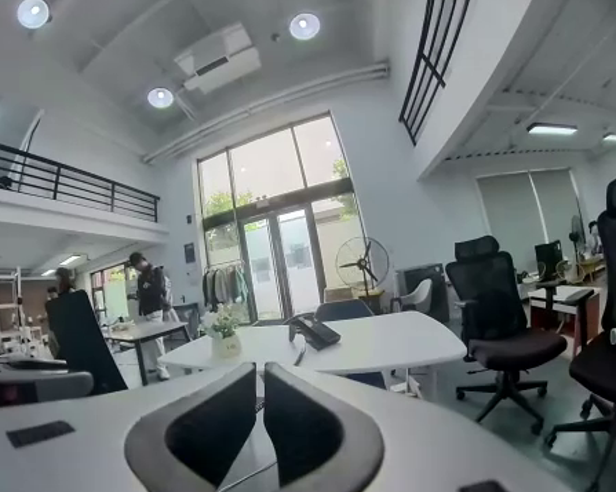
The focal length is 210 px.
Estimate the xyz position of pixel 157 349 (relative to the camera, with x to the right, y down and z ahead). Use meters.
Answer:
(-1.884, 1.334, 2.031)

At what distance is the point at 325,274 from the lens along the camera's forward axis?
4156mm

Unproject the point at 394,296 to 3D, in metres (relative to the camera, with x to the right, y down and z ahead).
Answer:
(1.479, 0.830, 3.438)

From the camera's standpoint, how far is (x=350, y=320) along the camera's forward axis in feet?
3.53

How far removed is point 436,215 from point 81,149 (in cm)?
715.5

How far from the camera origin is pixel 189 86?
10.901ft

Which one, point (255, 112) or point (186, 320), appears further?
point (255, 112)

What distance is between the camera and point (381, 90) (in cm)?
403.2

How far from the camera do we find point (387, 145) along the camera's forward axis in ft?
12.87

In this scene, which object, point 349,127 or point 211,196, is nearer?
point 349,127

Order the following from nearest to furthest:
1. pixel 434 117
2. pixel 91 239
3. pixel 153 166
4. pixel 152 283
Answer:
pixel 152 283, pixel 434 117, pixel 91 239, pixel 153 166

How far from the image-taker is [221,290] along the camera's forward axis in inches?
151.83

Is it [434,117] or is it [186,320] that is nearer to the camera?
[434,117]

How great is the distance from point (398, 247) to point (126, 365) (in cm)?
521.1

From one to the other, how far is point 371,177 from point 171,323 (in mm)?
3994

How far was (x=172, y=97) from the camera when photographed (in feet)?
10.88

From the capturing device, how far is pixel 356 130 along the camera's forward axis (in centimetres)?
407.8

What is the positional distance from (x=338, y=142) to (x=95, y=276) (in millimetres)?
9007

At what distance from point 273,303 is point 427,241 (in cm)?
320.2

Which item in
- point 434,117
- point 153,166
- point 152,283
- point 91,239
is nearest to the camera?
point 152,283

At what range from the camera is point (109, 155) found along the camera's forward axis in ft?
10.89

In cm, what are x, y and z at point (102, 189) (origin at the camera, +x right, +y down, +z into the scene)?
(-431.9, -135.7, 310.7)

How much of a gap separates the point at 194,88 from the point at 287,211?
151.86 inches
